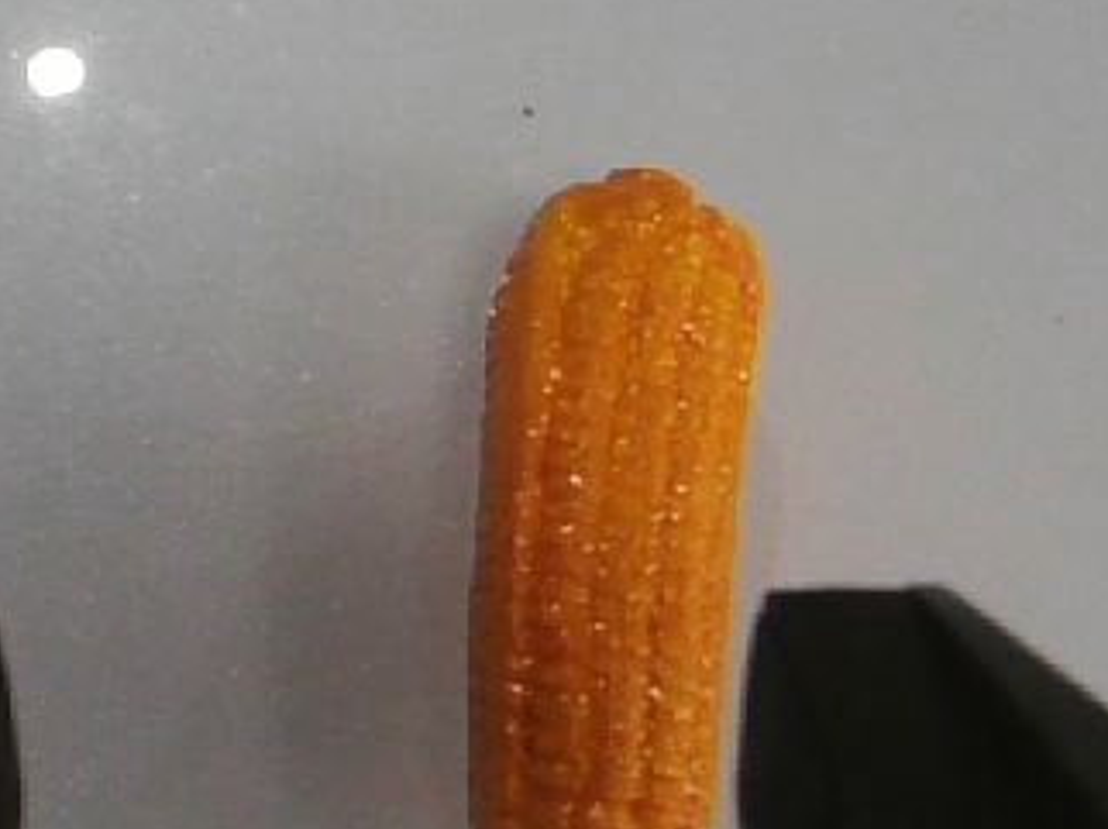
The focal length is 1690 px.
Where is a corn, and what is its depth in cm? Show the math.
Location: (627, 307)
Endpoints: (474, 580), (728, 604)
Size in pixels = sqrt((728 - 474)^2 + (604 - 580)^2) = 255 px
Physical size ≈ 4.0 cm
Distance = focal length * physical size / size in pixels = 1690 * 4.0 / 255 = 26.5 cm
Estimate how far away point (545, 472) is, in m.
0.274
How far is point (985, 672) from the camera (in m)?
0.099
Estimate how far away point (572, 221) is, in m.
0.294
